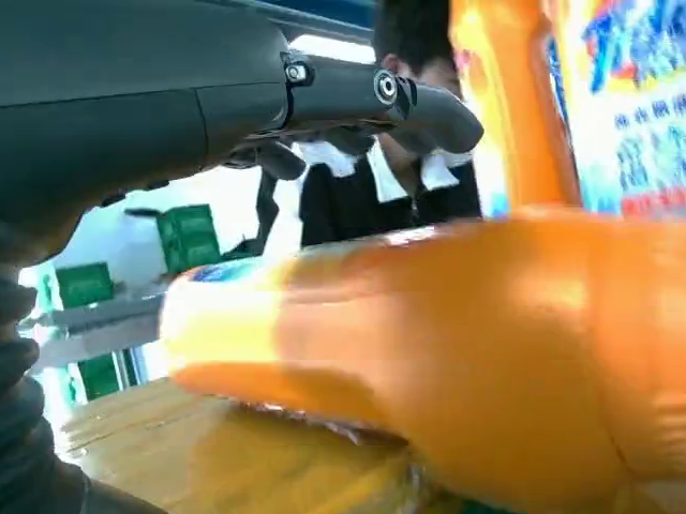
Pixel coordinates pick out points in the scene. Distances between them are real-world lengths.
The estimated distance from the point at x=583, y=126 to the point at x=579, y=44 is 1.6in.
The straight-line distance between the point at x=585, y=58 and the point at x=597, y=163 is 2.0in.
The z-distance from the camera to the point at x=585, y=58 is 8.6in.
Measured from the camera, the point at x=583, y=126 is 8.8in away.
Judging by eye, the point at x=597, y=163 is 8.6in from the camera.
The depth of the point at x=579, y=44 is 8.6in.
